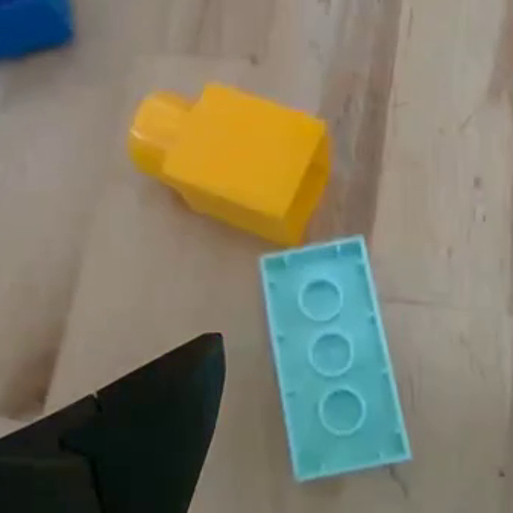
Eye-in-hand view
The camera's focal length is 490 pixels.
From the camera's viewpoint, on which side of the teal block at pixel (333,360) is the yellow block at pixel (237,163) not located: right or left?
=> Right
If this photo were flipped left to right, would the yellow block at pixel (237,163) appear to the left or right of the teal block at pixel (333,360)?
=> Right
